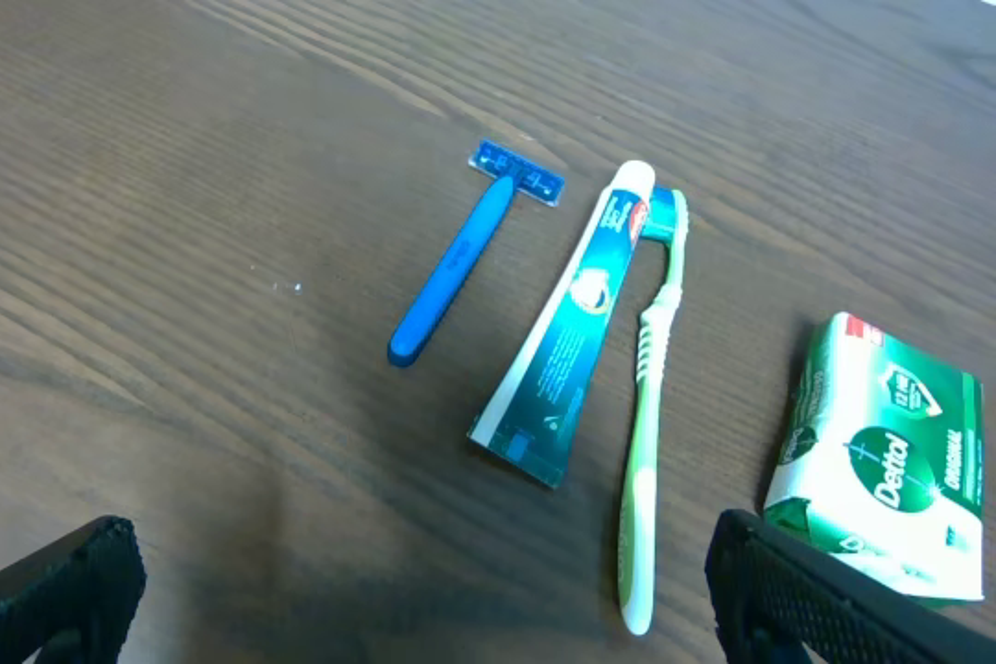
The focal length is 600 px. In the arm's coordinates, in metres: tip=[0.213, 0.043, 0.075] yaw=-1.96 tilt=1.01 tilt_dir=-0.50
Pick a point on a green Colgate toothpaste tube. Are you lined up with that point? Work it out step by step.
Green Colgate toothpaste tube: at (526, 423)
Spot straight below the gripper: (353, 611)
Offset right in the picture ≈ 0.053 m
Offset up in the picture ≈ 0.057 m
Picture right, in the arm's axes = (cos(yaw), sin(yaw)) = (cos(-1.96), sin(-1.96)) = (-0.379, -0.925)
Picture up, in the arm's axes = (-sin(yaw), cos(yaw)) = (0.925, -0.379)
Move = offset right × picture right + offset up × picture up = 0.053 × (-0.379, -0.925) + 0.057 × (0.925, -0.379) = (0.033, -0.071) m
New position = tip + move = (0.213, 0.043) + (0.033, -0.071) = (0.246, -0.028) m
Length of the move = √(0.033² + (-0.071)²) = 0.078 m
Lined up (within 0.02 m)? 0.078 ≥ 0.02, so no
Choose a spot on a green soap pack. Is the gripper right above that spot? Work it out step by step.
Green soap pack: at (875, 495)
Spot straight below the gripper: (353, 611)
Offset right in the picture ≈ 0.155 m
Offset up in the picture ≈ 0.032 m
Picture right, in the arm's axes = (cos(yaw), sin(yaw)) = (cos(-1.96), sin(-1.96)) = (-0.379, -0.925)
Picture up, in the arm's axes = (-sin(yaw), cos(yaw)) = (0.925, -0.379)
Move = offset right × picture right + offset up × picture up = 0.155 × (-0.379, -0.925) + 0.032 × (0.925, -0.379) = (-0.029, -0.156) m
New position = tip + move = (0.213, 0.043) + (-0.029, -0.156) = (0.184, -0.113) m
Length of the move = √((-0.029)² + (-0.156)²) = 0.159 m
Lined up (within 0.02 m)? 0.159 ≥ 0.02, so no
